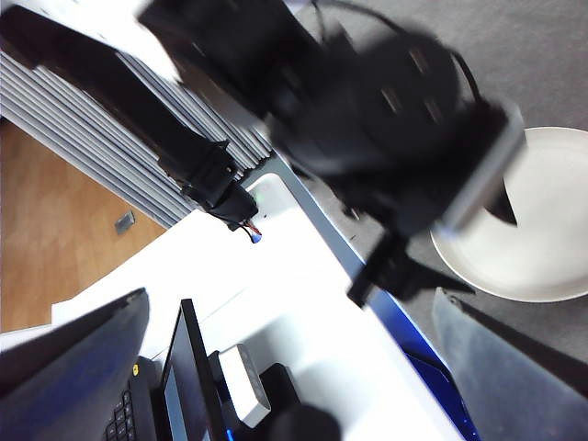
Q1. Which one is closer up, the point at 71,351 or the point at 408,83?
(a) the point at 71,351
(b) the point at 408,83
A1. (a)

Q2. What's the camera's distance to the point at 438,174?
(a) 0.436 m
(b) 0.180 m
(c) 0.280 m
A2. (b)

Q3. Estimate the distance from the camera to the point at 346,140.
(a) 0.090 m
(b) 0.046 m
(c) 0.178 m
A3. (c)

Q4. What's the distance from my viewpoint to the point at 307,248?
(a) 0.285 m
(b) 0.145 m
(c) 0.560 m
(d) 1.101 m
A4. (c)

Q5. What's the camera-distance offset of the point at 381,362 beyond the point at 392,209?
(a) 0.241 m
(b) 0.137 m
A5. (a)

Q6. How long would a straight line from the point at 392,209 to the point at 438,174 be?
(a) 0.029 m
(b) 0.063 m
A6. (a)

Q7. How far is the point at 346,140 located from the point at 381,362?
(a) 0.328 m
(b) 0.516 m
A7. (a)

